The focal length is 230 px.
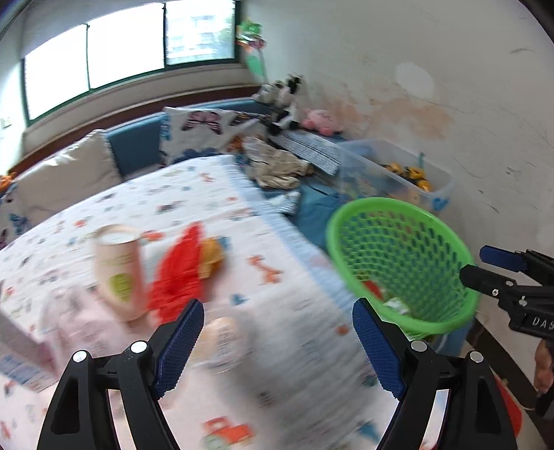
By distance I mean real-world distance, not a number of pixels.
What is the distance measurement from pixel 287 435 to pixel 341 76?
4.367 feet

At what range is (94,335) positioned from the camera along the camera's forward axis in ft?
0.44

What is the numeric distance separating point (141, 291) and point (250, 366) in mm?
131

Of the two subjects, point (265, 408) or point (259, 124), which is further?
point (259, 124)

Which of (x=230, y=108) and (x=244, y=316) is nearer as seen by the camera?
(x=244, y=316)

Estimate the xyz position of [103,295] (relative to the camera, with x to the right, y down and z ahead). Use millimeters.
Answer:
(-175, 67, 170)

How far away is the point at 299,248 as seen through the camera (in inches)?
11.75

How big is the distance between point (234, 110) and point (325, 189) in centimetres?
71.6

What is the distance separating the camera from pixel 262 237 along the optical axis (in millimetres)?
315

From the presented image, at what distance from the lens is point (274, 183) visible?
102.0 cm

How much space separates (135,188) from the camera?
1.451 ft

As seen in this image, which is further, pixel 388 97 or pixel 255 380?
pixel 388 97

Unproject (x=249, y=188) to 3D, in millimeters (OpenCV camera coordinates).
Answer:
(-51, -68, 420)

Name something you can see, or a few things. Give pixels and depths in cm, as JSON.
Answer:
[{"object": "red wrapper", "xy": [177, 274], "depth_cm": 20.0}, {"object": "apple core", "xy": [211, 258], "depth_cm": 25.9}, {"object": "small blurred bottle", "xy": [224, 341], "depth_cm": 19.5}, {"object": "pink paper cup", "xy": [120, 271], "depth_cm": 17.2}, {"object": "patterned bedspread", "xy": [295, 359], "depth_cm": 18.2}]

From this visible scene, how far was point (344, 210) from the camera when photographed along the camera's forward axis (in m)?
0.35

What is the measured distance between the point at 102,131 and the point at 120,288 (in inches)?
44.40

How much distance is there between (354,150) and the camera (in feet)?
2.91

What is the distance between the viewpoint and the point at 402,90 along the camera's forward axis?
74.4cm
